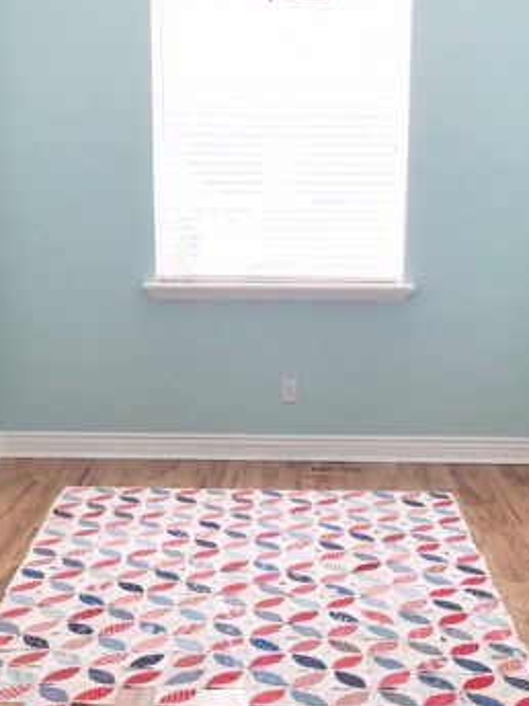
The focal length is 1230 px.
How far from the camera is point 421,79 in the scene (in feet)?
18.4

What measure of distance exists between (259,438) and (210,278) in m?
0.79

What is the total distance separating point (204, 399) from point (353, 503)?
1.09 metres

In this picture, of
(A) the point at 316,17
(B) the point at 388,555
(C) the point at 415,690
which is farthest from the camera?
(A) the point at 316,17

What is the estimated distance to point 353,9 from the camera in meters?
5.60

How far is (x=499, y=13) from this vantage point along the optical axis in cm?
556

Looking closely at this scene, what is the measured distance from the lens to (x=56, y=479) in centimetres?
548

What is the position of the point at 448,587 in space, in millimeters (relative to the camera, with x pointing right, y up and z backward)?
(620, -792, -4113)

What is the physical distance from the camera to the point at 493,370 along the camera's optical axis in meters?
5.80

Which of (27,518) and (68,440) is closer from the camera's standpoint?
(27,518)

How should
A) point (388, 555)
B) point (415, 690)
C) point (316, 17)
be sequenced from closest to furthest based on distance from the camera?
point (415, 690) < point (388, 555) < point (316, 17)

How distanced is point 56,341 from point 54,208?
2.03ft

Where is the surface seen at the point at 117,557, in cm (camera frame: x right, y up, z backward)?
(-53, -74, -440)

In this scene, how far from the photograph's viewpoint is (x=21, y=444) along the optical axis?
19.4 ft

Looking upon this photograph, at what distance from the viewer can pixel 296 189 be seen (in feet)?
18.7

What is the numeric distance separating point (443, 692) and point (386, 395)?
104 inches

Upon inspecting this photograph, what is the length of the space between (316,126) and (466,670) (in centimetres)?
295

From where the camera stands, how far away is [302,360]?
229 inches

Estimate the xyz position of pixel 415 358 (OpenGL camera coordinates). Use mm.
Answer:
(707, -26, -5796)

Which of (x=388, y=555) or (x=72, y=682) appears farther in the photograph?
(x=388, y=555)

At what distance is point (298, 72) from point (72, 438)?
6.53ft

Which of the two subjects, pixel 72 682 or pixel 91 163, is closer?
pixel 72 682

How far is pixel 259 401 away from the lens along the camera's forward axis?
5.86 meters
